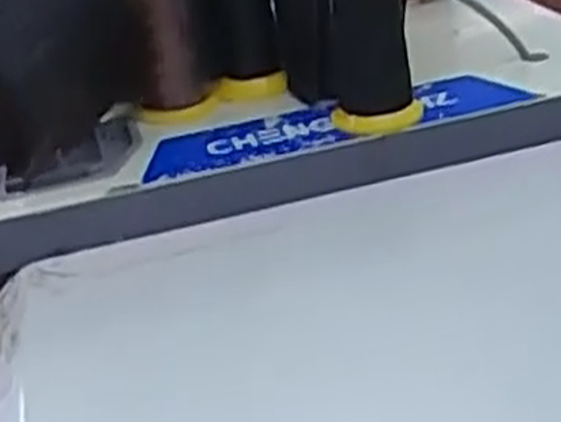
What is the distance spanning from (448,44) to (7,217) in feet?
1.273

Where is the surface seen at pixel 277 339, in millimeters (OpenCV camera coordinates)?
(-2, 75, 592)

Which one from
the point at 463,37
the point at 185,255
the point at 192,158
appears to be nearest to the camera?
the point at 185,255

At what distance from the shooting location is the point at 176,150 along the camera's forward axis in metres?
0.669

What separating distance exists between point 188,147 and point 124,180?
0.161 ft

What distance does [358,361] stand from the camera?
2.002ft

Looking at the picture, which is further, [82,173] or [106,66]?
[106,66]

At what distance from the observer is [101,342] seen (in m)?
0.590

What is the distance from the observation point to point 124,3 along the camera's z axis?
677mm

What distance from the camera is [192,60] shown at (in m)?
0.802

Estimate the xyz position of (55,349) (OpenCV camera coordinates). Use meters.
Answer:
(-0.129, 0.079, 0.593)

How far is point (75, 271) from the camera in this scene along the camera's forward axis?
0.577 m

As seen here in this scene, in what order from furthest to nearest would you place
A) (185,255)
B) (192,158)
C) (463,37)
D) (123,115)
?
(463,37), (123,115), (192,158), (185,255)

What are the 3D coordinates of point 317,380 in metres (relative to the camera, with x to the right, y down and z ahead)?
(0.023, 0.103, 0.616)

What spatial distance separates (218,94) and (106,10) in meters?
0.098

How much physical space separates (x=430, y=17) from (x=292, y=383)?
385 millimetres

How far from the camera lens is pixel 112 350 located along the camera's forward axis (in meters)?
0.596

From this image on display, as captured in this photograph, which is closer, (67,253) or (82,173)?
(67,253)

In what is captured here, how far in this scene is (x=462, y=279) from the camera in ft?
1.947

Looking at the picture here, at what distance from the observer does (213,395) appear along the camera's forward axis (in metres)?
0.619

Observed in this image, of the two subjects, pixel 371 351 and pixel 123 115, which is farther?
pixel 123 115

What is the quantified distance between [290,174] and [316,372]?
4.81 inches

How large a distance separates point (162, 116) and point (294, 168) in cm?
12.2
